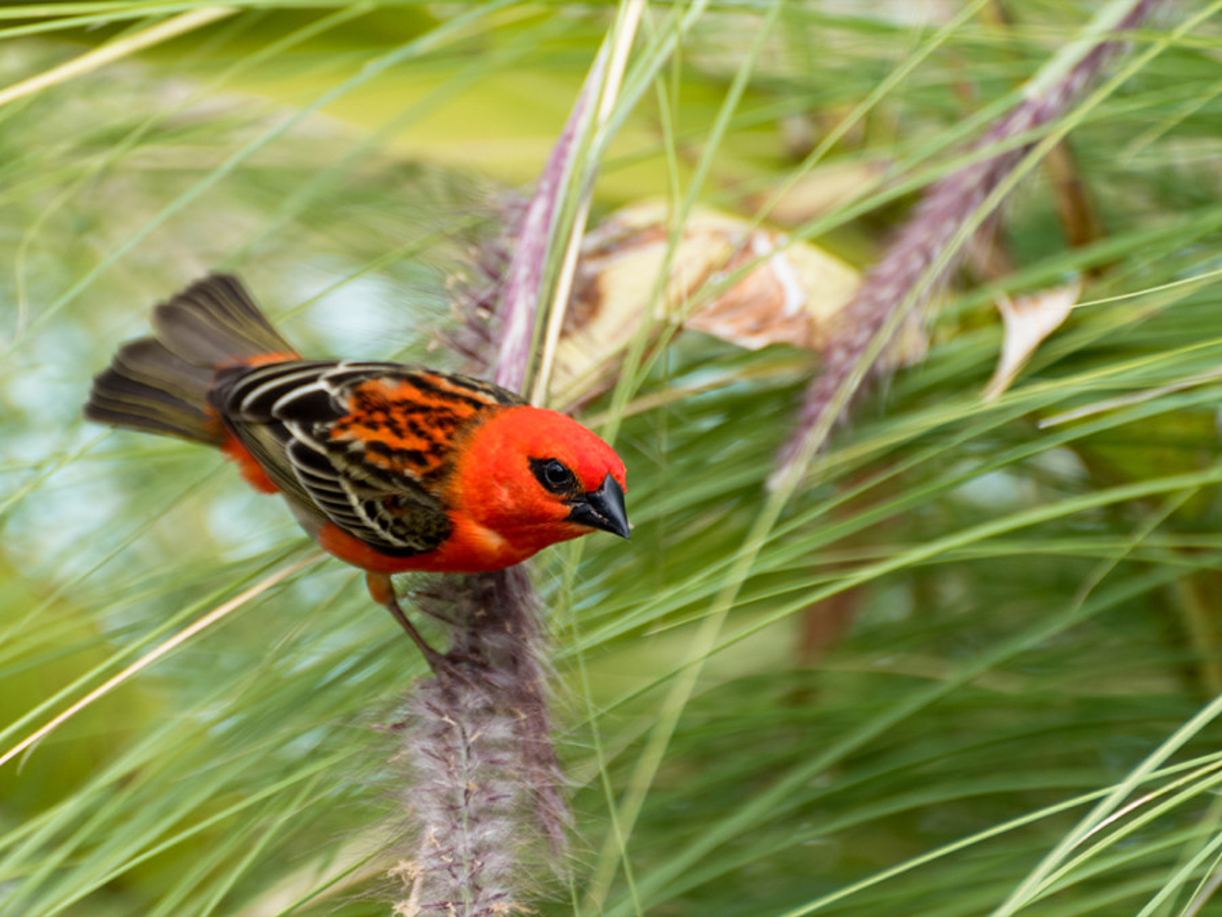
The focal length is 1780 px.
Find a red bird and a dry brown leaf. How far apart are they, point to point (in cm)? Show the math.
Red bird: pixel (365, 446), depth ~ 37.1 cm
Dry brown leaf: pixel (695, 261), depth ~ 35.3 cm
Difference across the image ~ 7.7 cm
Depth difference = 37.1 - 35.3 = 1.8 cm
Total distance = sqrt(difference across the image**2 + depth difference**2) = sqrt(7.7**2 + 1.8**2) = 7.9 cm
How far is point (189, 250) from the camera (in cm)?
52.5
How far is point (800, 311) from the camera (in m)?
0.351
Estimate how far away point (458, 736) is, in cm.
28.3
